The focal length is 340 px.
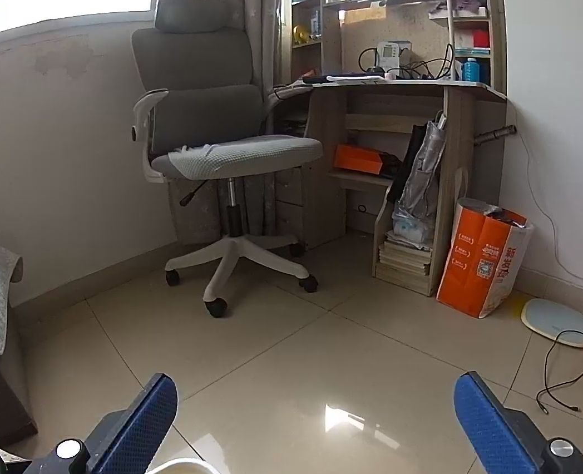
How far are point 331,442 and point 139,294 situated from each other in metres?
0.903

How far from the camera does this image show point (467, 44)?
3.276 ft

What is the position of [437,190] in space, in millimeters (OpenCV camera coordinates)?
(437, -150, 969)

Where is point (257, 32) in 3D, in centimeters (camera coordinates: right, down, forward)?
(-15.4, -84.9, 123.5)

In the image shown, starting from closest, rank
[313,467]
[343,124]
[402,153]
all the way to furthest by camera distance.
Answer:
[313,467], [402,153], [343,124]

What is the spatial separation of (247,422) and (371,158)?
107.4 centimetres

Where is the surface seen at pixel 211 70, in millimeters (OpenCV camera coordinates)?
(-310, -636, 1175)

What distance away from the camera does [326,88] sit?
1.231 metres

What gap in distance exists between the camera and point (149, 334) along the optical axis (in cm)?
94.5

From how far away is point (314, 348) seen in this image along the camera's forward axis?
2.842 feet

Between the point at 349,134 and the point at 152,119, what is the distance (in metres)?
0.872

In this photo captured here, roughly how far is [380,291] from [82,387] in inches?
38.34

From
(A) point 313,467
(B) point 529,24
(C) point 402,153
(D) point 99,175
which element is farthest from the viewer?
(C) point 402,153

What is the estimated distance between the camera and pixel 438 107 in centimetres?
115.6

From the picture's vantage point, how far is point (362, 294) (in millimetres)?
1112

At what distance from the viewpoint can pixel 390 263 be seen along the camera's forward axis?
1.163 meters

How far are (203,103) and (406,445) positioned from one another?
117.3 centimetres

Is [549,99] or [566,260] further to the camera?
[566,260]

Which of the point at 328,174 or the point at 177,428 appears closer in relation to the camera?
the point at 177,428

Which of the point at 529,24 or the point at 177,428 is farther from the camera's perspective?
the point at 529,24

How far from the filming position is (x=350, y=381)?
743mm

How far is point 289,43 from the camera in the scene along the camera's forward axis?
1.476m

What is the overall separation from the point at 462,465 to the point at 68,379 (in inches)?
38.93
